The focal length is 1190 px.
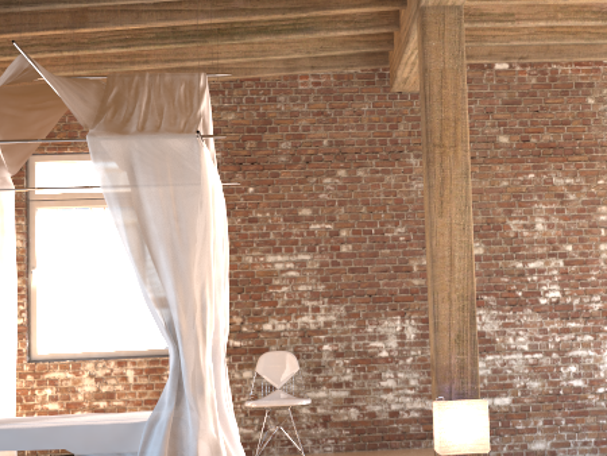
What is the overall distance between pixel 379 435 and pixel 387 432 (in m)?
0.07

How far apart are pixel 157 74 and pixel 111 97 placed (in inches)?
17.3

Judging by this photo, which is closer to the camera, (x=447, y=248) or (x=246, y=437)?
(x=447, y=248)

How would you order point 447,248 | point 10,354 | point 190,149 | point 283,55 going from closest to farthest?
point 190,149 < point 447,248 < point 10,354 < point 283,55

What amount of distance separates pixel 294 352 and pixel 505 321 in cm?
187

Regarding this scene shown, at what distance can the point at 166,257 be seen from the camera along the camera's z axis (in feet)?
22.6

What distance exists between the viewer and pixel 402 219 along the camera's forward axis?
10.4 meters

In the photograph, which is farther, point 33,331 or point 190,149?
point 33,331

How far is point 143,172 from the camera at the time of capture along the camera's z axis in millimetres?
6918

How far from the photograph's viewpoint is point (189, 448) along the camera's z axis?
6670 mm

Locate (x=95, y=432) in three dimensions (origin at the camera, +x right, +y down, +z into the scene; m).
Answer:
(-1.16, 1.15, 6.77)

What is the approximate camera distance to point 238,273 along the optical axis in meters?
10.4

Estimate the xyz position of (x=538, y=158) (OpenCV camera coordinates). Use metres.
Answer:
(2.10, -0.62, 10.52)

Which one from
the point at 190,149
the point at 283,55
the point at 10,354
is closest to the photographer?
the point at 190,149

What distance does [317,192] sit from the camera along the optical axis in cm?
1048

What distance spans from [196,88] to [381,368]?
11.9 ft

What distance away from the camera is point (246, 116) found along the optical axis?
1055 cm

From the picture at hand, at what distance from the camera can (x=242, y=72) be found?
34.6 ft

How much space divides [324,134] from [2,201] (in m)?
3.02

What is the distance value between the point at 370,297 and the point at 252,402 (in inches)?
57.7

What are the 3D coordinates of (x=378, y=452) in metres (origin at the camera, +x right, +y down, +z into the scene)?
(0.64, 1.90, 10.00)

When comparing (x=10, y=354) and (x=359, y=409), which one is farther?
(x=359, y=409)

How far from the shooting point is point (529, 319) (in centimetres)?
1036
